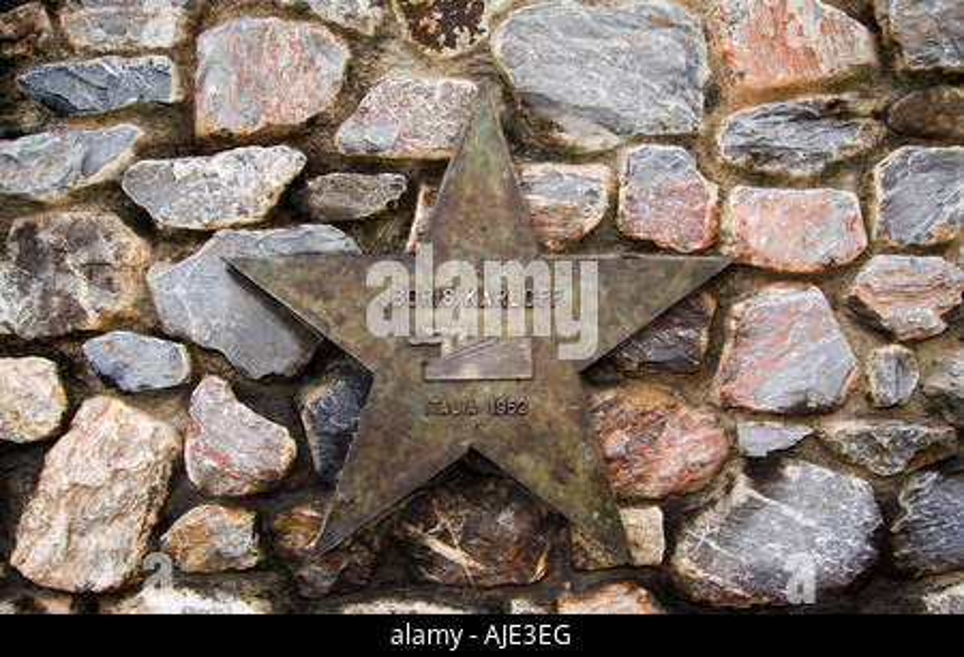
Question: the brown stone at pixel <97, 499> how wide
(Unit: inches)
Answer: ~4.9 inches

Question: Width of the five-pointed star please. (Unit: inches)
Answer: ~18.1 inches

Question: How far back from the lens is the grey stone at pixel <778, 538>? (Unit: inches)
Answer: ~44.0 inches

